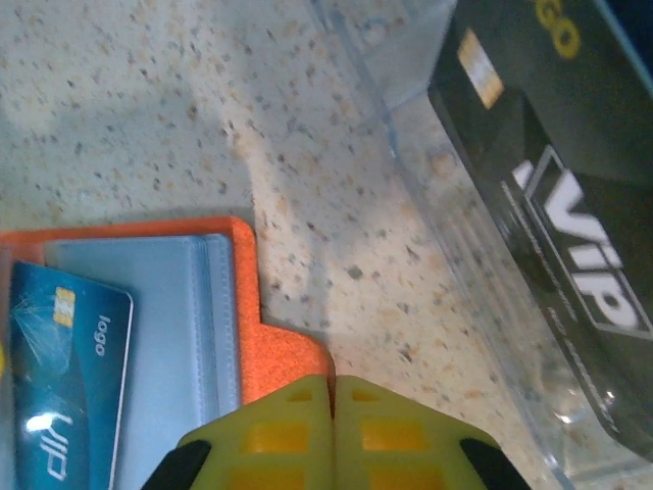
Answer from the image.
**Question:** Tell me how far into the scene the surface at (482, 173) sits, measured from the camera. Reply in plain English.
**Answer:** 3.3 in from the camera.

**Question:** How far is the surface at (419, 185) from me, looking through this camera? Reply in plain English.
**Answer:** Around 3.9 in.

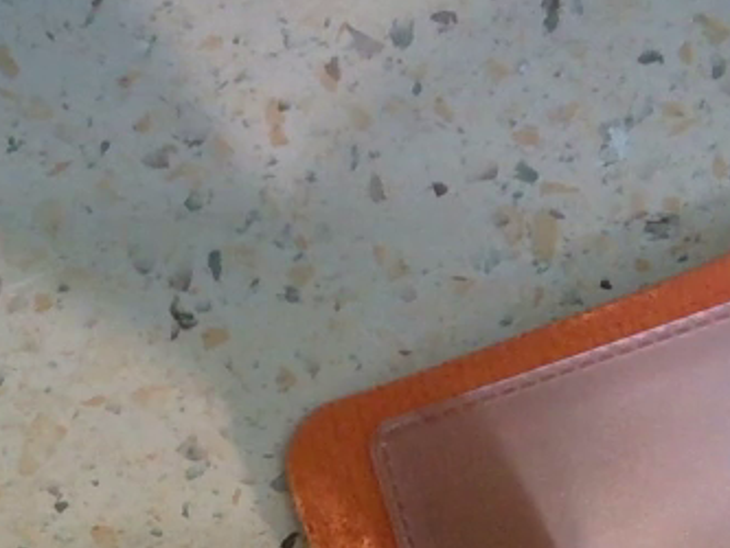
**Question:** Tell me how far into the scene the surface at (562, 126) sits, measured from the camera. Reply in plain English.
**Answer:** 3.9 in from the camera.

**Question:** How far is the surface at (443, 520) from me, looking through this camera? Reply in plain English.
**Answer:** Around 3.8 in.

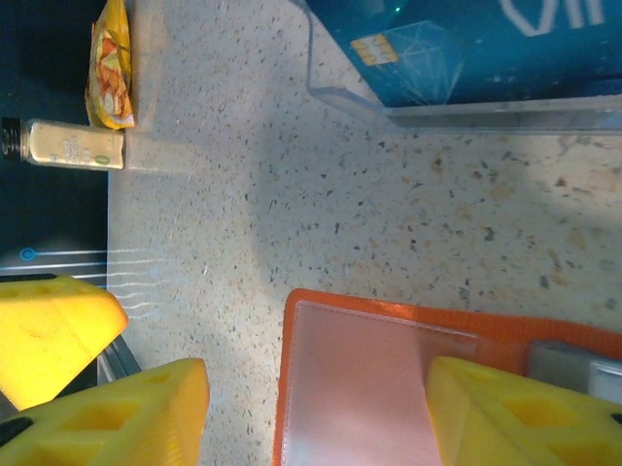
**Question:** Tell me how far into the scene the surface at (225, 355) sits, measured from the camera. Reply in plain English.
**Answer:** 8.8 in from the camera.

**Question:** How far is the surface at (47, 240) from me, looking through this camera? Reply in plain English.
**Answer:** Around 20.9 in.

